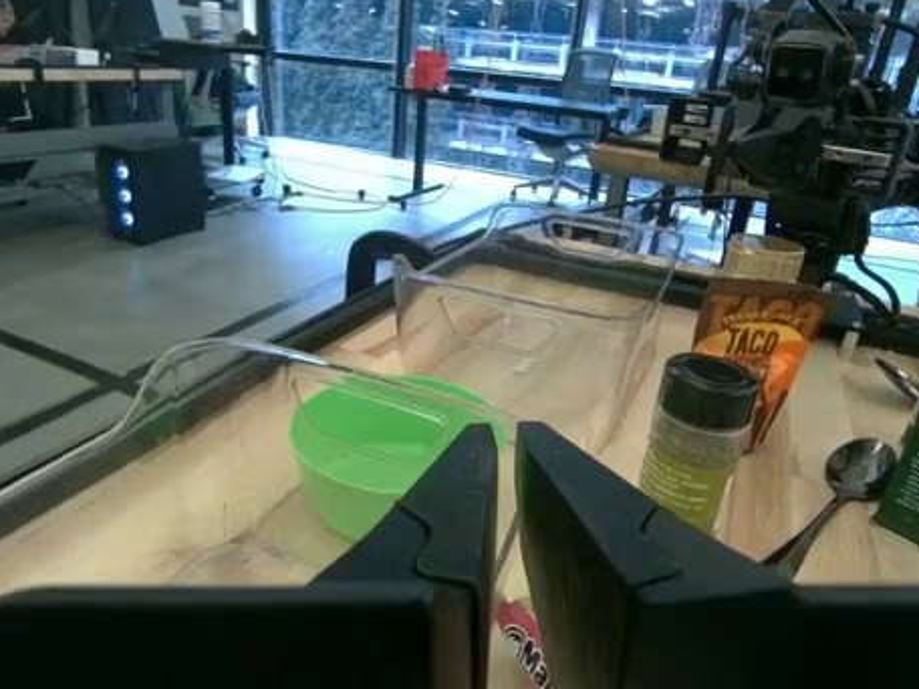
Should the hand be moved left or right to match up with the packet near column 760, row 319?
right
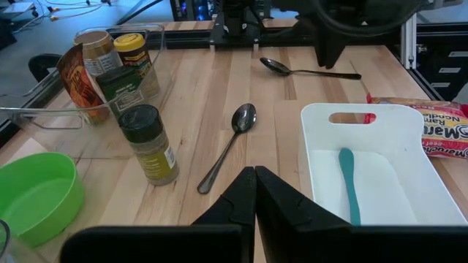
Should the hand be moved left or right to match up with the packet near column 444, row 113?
right
